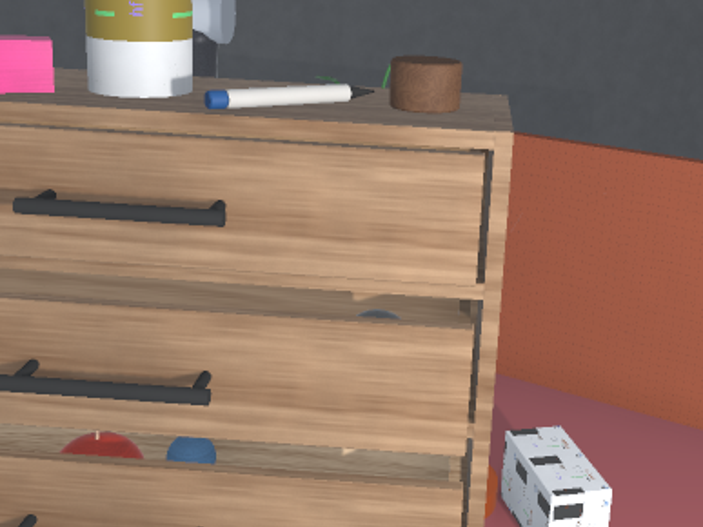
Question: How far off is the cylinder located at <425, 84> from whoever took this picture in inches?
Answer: 27.7 inches.

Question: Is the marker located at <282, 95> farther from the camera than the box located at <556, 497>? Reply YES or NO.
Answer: NO.

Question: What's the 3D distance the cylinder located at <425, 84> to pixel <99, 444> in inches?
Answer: 14.2 inches.

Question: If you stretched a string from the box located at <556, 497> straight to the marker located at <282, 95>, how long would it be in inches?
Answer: 18.1 inches.

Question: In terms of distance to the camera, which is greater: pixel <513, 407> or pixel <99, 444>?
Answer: Pixel <513, 407>.

